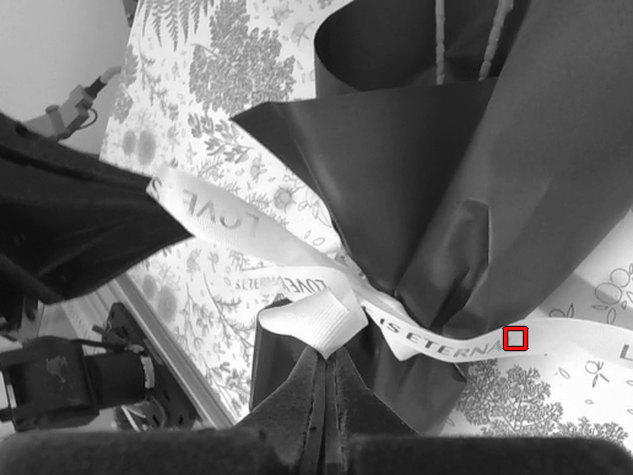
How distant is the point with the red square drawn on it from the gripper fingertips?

14.2 cm in a straight line.

